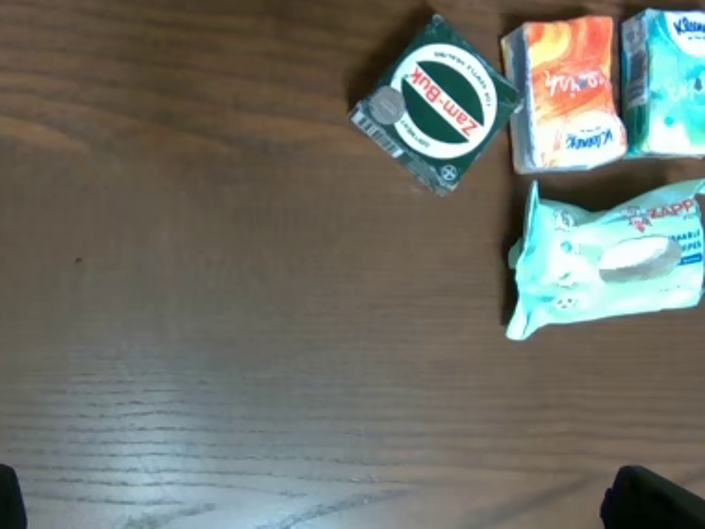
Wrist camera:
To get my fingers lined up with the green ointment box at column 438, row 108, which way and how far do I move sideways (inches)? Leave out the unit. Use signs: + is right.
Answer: 2.5
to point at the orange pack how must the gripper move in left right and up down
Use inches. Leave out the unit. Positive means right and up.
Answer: [4.9, 1.8]
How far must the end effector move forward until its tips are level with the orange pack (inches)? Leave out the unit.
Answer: 9.8
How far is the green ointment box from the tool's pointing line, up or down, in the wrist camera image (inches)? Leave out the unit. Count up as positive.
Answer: 0.8
